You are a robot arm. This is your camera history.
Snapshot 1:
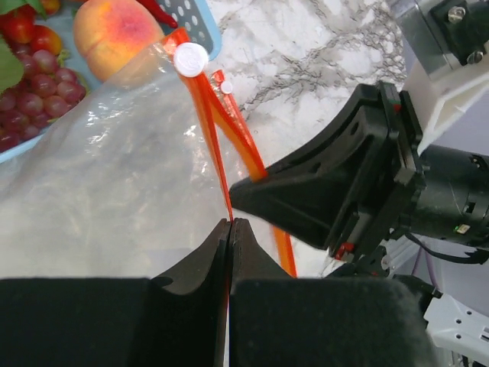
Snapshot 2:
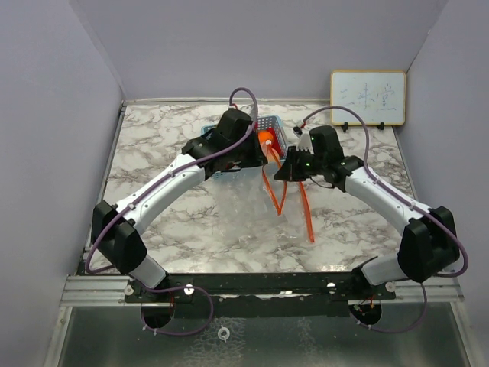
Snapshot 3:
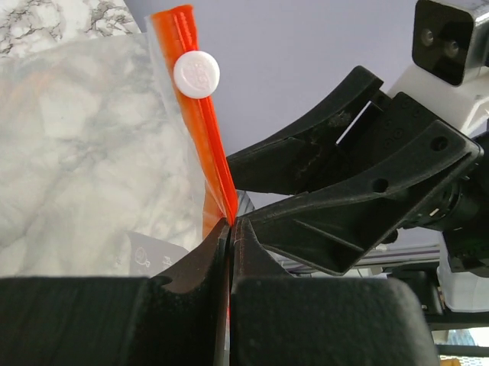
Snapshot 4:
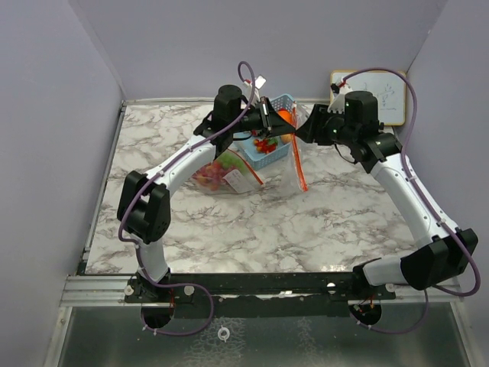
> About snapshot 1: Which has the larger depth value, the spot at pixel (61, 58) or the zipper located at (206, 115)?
The spot at pixel (61, 58) is the farther one.
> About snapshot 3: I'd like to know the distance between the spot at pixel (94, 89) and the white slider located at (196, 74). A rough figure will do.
Looks like 42 cm.
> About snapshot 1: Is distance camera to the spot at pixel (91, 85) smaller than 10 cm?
no
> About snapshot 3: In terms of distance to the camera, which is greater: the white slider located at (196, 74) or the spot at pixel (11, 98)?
I'd go with the spot at pixel (11, 98).
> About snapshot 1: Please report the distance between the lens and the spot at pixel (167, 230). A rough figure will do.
Estimated at 36 cm.
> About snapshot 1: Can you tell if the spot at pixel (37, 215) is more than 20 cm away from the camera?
yes
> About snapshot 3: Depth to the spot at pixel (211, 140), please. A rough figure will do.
Roughly 11 cm.
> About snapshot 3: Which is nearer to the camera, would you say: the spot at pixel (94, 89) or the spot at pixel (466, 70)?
The spot at pixel (466, 70), by the look of it.
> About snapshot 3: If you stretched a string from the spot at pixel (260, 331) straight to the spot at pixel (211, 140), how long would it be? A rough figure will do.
The distance is about 9 cm.
